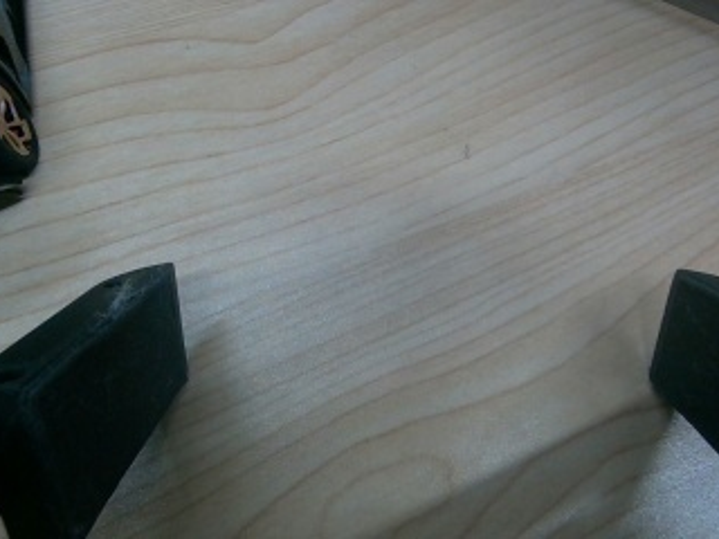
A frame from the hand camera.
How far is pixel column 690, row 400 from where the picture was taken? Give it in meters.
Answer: 0.076 m
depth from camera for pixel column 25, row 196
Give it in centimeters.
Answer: 11.5 cm
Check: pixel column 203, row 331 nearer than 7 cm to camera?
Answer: no
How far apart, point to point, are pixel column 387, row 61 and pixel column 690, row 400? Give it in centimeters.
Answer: 10.5 cm
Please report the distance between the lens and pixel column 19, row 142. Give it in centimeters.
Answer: 11.1 cm
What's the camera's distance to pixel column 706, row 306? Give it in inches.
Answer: 2.8 in
